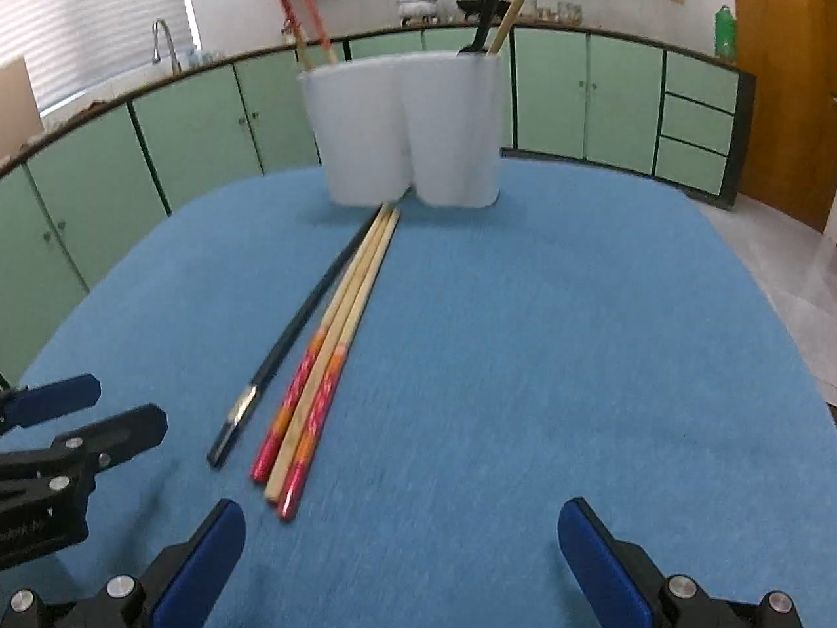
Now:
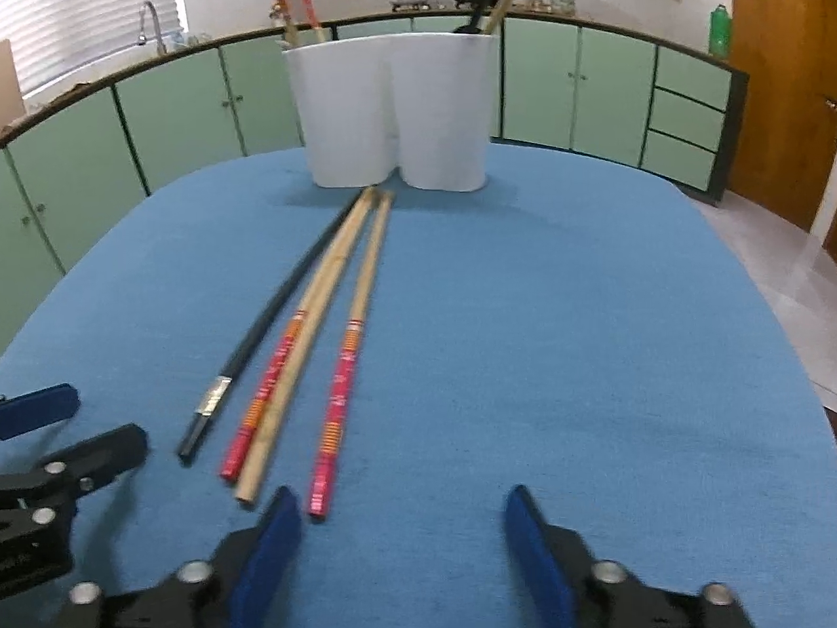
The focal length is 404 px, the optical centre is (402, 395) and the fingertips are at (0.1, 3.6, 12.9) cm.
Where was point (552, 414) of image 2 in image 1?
[567, 419]
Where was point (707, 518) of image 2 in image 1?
[715, 517]
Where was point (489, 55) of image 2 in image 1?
[498, 71]
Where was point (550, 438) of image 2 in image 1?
[564, 441]
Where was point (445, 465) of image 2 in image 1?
[463, 467]
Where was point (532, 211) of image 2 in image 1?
[545, 225]
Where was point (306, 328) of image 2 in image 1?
[329, 341]
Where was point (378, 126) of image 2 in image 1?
[392, 145]
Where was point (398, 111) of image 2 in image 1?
[410, 131]
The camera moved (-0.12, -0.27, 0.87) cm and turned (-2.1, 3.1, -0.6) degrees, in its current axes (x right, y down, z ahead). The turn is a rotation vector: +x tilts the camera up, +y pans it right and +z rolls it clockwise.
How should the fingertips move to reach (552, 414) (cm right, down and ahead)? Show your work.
In image 1: (567, 419)
Lens distortion: too large to triangulate
Depth by eye ≈ 14.3 cm
Right of the camera ≈ 5.6 cm
Down from the camera ≈ 0.7 cm
Offset = (right, down, depth) − fingertips = (5.6, 0.7, 14.3) − (0.1, 3.6, 12.9) = (5.5, -2.9, 1.4) cm
Would closing now pinch that exact spot? no
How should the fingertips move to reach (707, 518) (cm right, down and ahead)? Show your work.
In image 1: (715, 517)
Lens distortion: too large to triangulate
Depth by eye ≈ 11.0 cm
Right of the camera ≈ 11.1 cm
Down from the camera ≈ 4.5 cm
Offset = (right, down, depth) − fingertips = (11.1, 4.5, 11.0) − (0.1, 3.6, 12.9) = (11.0, 0.9, -1.9) cm
Would closing now pinch that exact spot? no
